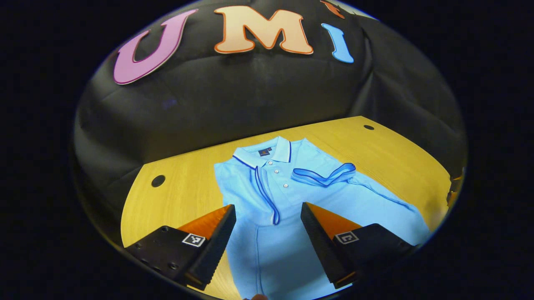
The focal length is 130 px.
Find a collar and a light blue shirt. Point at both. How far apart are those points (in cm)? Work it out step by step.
Collar: at (243, 154), depth ~ 32.2 cm
Light blue shirt: at (268, 182), depth ~ 24.9 cm
Gap across the image ~ 8.4 cm
Depth gap = 32.2 - 24.9 = 7.3 cm
Total distance = sqrt(gap across the image**2 + depth gap**2) = sqrt(8.4**2 + 7.3**2) = 11.1 cm
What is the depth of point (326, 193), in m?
0.214
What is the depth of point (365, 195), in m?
0.191
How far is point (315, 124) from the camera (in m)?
0.484
